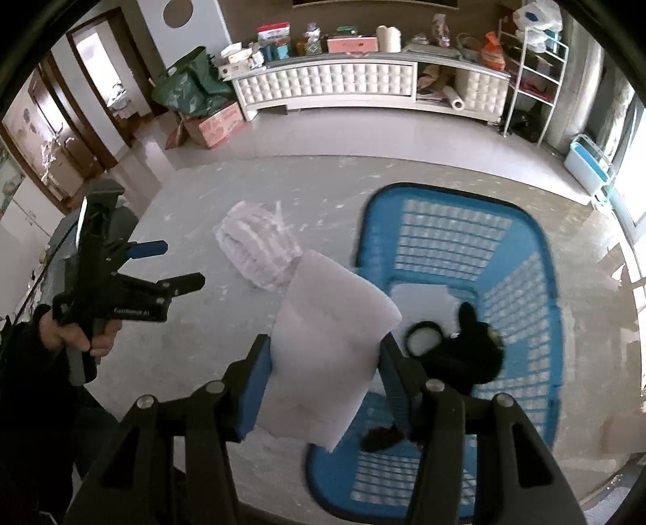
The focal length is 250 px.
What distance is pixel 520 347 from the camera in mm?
167

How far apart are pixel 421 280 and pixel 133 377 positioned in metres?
0.452

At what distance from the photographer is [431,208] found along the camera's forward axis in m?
0.211

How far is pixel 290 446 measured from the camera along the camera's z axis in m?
0.224

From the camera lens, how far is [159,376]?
0.279m

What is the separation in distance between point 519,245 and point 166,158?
7.007ft

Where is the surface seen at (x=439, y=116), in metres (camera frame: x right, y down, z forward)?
(0.724, -0.998, 1.204)

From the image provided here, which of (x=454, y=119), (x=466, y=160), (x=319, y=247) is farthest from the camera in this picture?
(x=454, y=119)

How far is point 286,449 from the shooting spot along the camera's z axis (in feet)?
0.732

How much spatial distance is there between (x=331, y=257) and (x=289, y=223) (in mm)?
91

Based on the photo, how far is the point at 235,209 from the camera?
37.4 cm

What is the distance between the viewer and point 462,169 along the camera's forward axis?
377mm

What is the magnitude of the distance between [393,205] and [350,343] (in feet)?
0.476

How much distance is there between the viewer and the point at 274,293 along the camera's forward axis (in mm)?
315

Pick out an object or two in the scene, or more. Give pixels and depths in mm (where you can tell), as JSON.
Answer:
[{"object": "blue basket", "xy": [521, 242], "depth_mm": 186}, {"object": "white foam block", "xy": [323, 347], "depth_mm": 111}, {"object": "wire rack", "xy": [532, 68]}, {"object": "black plush toy", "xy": [464, 355], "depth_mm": 172}]

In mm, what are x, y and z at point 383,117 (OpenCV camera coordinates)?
(353, -950, 1242)

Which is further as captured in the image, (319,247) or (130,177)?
(130,177)

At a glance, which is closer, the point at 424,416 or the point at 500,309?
the point at 424,416
